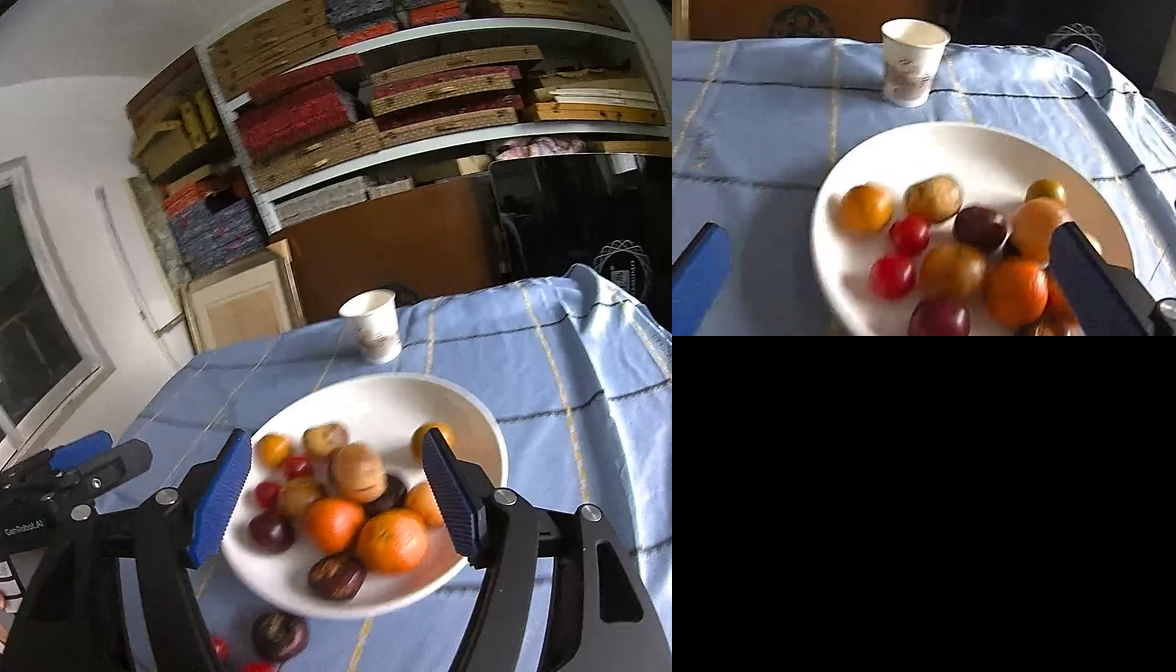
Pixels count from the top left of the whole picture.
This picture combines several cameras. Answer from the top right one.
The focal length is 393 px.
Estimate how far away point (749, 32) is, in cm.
120.9
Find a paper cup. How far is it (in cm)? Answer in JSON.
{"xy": [913, 70], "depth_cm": 42.8}
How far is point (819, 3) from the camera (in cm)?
120.8
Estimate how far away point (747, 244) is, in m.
0.27
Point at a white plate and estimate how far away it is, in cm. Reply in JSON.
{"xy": [959, 145], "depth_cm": 37.3}
